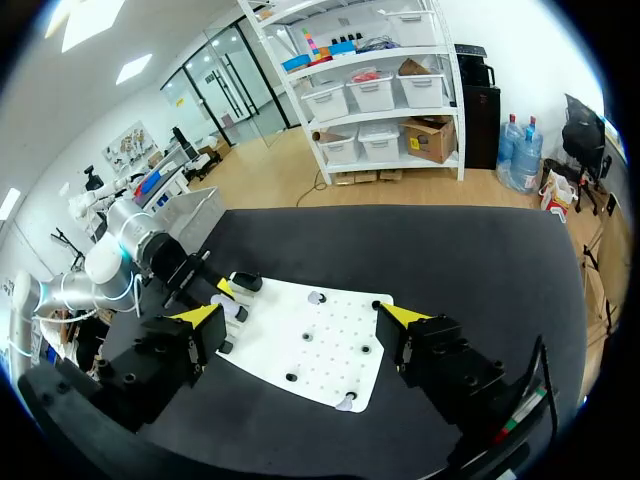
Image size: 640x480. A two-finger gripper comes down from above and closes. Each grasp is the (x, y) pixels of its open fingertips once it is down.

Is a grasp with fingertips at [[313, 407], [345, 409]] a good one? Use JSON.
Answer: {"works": false, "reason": "finger_hits_object"}

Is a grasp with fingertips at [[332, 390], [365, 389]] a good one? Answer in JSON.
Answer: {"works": false, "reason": "slips"}

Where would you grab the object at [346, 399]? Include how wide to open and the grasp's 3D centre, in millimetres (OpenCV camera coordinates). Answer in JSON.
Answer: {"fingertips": [[331, 400], [364, 400]], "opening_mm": 38, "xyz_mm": [45, 188, 180]}

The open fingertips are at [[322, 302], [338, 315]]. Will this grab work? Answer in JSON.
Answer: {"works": false, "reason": "finger_hits_object"}

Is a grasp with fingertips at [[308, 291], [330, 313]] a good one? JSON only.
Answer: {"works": true}

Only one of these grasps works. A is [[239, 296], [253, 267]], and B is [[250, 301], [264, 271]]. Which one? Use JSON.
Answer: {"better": "B", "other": "blocked"}

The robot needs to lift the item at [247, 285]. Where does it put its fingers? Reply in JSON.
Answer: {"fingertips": [[243, 270], [259, 300]]}

